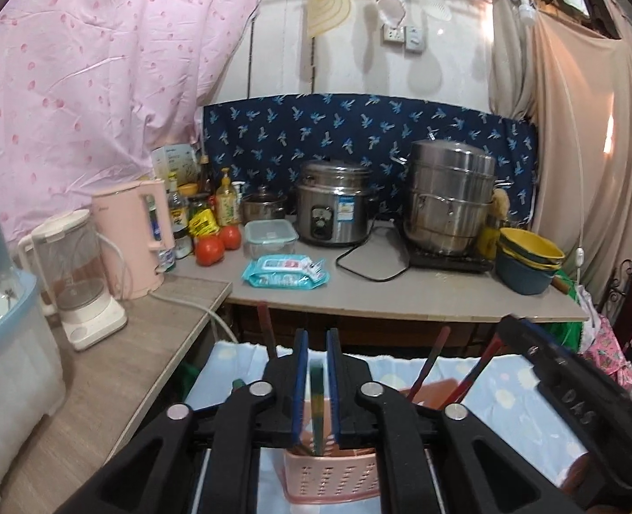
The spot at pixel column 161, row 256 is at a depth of 642 mm.
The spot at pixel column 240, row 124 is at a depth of 1004 mm.
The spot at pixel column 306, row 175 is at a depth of 813 mm.
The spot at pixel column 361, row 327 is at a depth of 707 mm.
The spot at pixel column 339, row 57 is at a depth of 928 mm.
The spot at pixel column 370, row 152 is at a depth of 983 mm.
